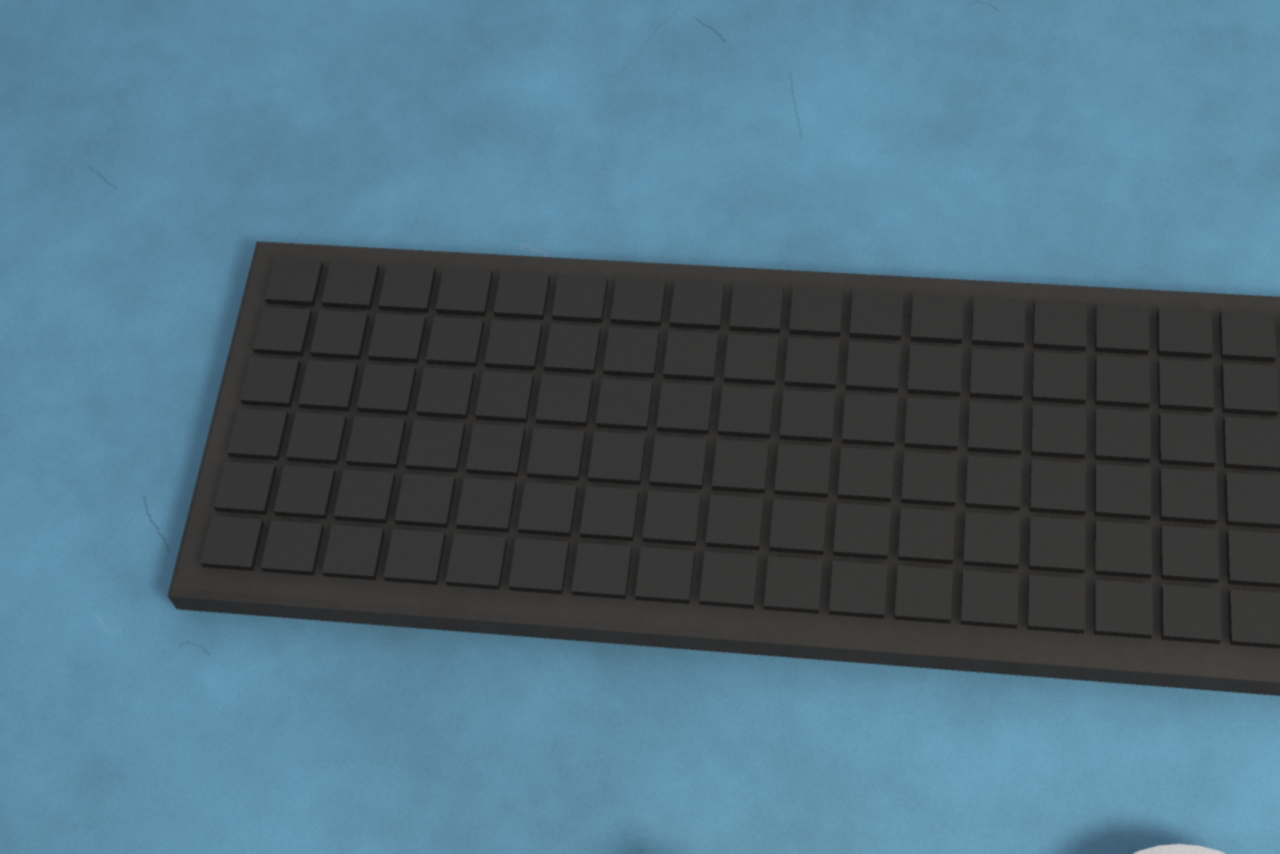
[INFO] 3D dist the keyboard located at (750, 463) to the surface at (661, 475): 0.027 meters
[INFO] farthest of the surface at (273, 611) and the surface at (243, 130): the surface at (243, 130)
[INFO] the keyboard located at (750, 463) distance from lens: 0.589 meters
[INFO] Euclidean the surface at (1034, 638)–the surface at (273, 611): 0.227 meters
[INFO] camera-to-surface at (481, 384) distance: 0.609 meters
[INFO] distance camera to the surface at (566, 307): 0.621 meters
